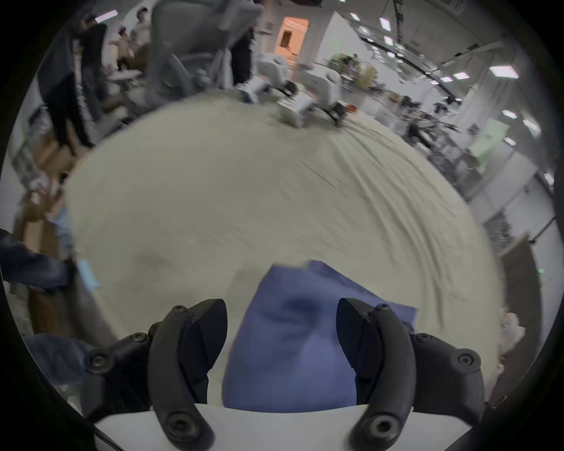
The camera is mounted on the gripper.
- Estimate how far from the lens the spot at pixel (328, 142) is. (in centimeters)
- 37.0 centimeters
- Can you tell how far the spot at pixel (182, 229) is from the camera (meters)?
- 0.184 meters
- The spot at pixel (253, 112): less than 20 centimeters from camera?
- No
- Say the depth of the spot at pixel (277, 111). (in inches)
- 16.2 inches
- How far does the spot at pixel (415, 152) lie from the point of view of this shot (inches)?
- 24.3 inches
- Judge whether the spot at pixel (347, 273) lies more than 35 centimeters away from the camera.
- No
